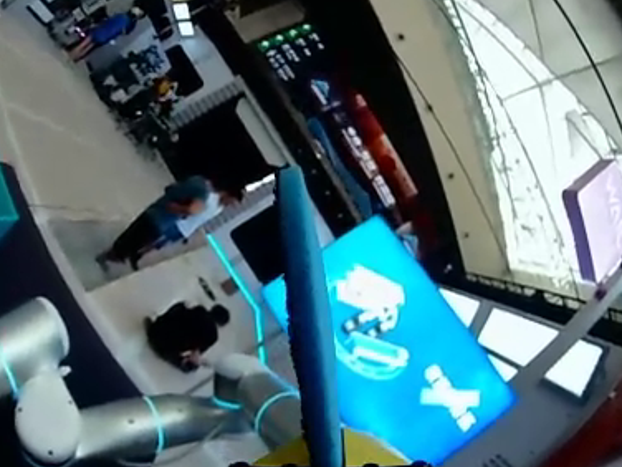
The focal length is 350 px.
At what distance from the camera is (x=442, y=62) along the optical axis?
530.7cm

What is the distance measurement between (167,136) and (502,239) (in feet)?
21.578

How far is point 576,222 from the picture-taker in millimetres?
1596

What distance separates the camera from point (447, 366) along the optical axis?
125.2 centimetres

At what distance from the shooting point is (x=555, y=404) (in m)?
2.009

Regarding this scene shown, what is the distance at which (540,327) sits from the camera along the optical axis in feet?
9.122

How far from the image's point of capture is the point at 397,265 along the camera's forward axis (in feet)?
4.807

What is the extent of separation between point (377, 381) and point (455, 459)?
5.674ft

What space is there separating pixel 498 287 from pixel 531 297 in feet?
2.720

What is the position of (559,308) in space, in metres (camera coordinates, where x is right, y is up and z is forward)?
(3.383, -0.888, 3.813)

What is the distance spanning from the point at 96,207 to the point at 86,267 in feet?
3.444

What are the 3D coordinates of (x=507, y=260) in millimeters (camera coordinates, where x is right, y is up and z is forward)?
(3518, -381, 5606)

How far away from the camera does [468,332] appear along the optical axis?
129.2cm

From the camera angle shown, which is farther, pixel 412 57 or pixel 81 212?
pixel 412 57

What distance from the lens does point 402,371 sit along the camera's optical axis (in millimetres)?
1278

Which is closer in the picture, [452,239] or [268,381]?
[268,381]

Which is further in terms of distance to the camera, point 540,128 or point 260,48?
point 260,48

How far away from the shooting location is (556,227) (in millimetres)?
4474

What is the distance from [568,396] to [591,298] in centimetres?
95.4

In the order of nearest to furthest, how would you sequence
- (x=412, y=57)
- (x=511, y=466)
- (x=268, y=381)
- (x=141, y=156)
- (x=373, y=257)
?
(x=268, y=381), (x=373, y=257), (x=511, y=466), (x=412, y=57), (x=141, y=156)

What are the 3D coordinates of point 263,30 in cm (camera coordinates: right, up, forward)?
(-98.5, 411.8, 616.6)

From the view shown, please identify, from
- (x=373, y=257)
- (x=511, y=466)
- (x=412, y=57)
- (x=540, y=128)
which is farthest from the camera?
(x=412, y=57)

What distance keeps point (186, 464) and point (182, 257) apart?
144.54 inches
